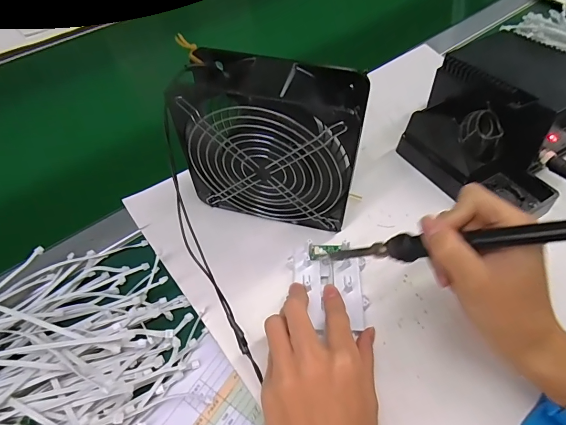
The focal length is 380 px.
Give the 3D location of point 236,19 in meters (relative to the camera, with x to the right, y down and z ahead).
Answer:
(-0.204, -0.854, 1.685)

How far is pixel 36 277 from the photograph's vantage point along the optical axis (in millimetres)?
346

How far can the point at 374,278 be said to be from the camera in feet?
1.145

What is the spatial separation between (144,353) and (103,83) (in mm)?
959

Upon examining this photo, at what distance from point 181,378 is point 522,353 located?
9.55 inches

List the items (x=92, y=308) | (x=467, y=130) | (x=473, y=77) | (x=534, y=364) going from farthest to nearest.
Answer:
(x=473, y=77), (x=467, y=130), (x=92, y=308), (x=534, y=364)

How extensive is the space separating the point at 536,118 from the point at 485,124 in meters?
0.044

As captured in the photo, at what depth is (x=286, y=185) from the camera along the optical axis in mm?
333

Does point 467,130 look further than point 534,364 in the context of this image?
Yes

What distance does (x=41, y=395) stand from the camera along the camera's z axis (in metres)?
0.269

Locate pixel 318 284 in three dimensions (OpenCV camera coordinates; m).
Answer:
(0.031, 0.064, 0.334)

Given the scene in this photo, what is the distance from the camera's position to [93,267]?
0.348m

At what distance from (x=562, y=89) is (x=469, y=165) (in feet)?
0.364

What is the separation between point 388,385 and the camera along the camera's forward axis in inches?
11.46

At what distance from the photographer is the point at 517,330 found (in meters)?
0.248

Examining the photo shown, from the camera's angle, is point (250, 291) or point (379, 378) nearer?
point (379, 378)

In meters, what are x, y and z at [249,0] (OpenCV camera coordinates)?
(-0.148, -0.928, 1.666)

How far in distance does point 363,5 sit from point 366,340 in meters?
1.576

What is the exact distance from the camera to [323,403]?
23.5 centimetres

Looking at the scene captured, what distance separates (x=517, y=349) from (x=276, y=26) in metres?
1.789

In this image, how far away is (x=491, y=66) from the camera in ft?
1.290

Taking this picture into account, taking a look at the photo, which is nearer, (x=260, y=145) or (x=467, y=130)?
(x=260, y=145)

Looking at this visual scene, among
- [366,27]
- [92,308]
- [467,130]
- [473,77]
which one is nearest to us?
[92,308]
